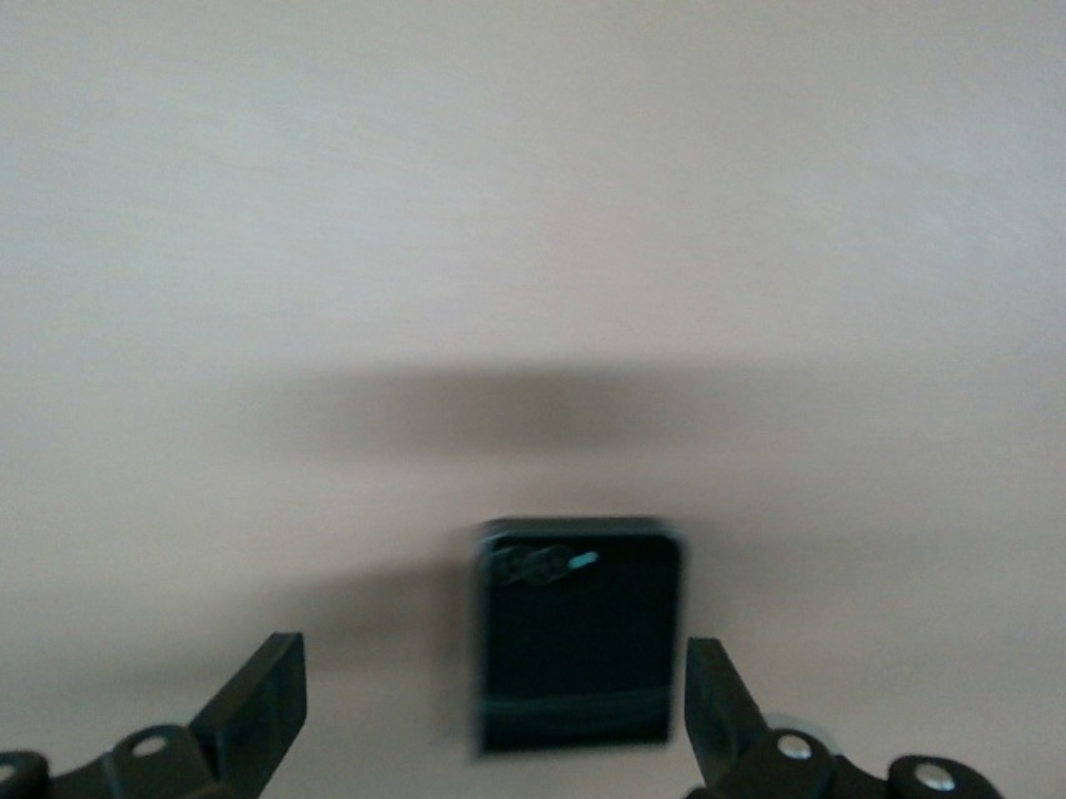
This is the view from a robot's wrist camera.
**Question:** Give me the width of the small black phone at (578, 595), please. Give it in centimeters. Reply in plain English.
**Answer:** The width across the small black phone at (578, 595) works out to 6.7 centimeters.

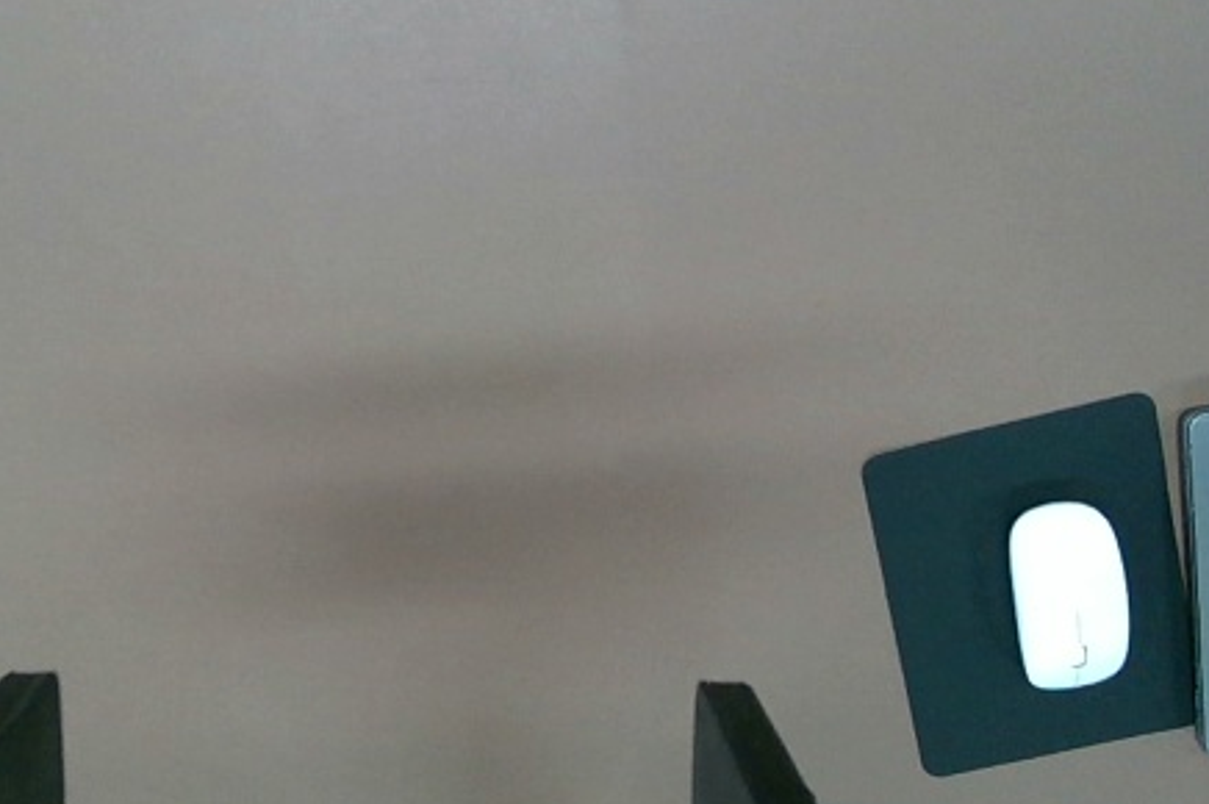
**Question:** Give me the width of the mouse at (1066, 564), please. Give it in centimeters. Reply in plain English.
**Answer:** The width across the mouse at (1066, 564) works out to 6.0 centimeters.

